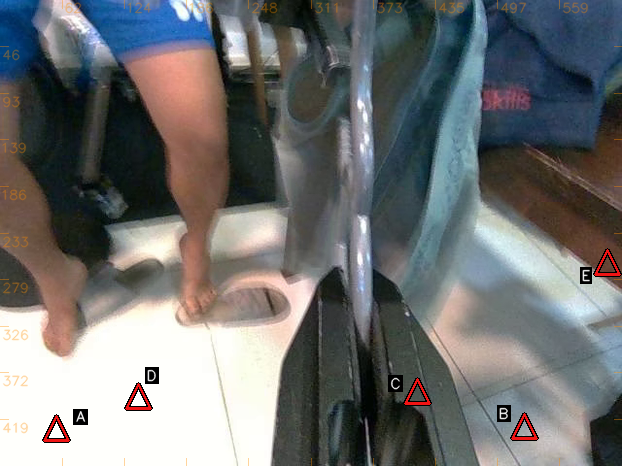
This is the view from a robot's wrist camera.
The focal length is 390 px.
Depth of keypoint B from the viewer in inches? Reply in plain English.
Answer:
33.3 inches or so.
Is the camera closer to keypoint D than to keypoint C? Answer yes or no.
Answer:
No
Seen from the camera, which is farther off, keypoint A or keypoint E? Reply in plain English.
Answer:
Keypoint A.
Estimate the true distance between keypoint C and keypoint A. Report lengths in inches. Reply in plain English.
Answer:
About 36.5 inches, straight-line.
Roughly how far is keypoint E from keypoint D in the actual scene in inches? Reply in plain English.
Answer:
Close to 32.8 inches.
